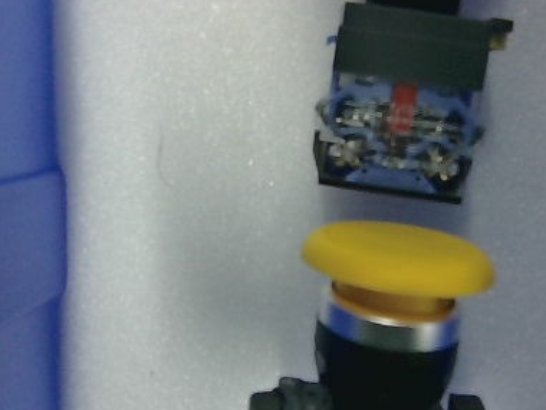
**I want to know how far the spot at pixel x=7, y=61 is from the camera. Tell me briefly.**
Depth: 0.156 m.

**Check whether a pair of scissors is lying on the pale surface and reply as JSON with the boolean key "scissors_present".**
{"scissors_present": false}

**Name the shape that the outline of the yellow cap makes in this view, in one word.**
Oval

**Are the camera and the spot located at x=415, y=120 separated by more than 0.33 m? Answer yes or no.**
no

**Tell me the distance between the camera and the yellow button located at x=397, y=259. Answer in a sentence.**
The camera is 0.128 m from the yellow button located at x=397, y=259.

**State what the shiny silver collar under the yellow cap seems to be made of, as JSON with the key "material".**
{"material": "metal"}

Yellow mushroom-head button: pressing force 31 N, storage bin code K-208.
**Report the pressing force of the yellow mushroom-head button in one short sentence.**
The pressing force of the button is 31 N.

